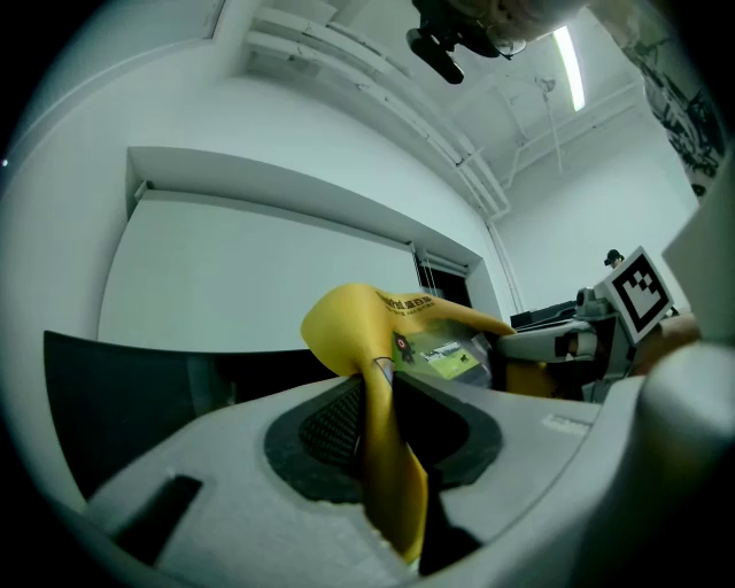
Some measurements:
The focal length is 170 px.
How far is the surface at (490, 377) away from the surface at (265, 192)?
(A) 151.0cm (B) 38.8cm (C) 76.5cm (D) 297.9cm
C
In this picture, how far from the camera is the surface at (346, 183)?
(A) 87.2cm (B) 60.6cm
B
What distance separates the surface at (265, 192) from the camera?
(A) 24.4cm (B) 51.4cm
B
Let me know the depth of the surface at (408, 230).
(A) 88.4cm (B) 59.1cm (C) 39.5cm (D) 26.4cm
A
What's the distance from my viewpoint to the surface at (431, 183)?
(A) 70.3cm (B) 235.2cm (C) 128.6cm
C
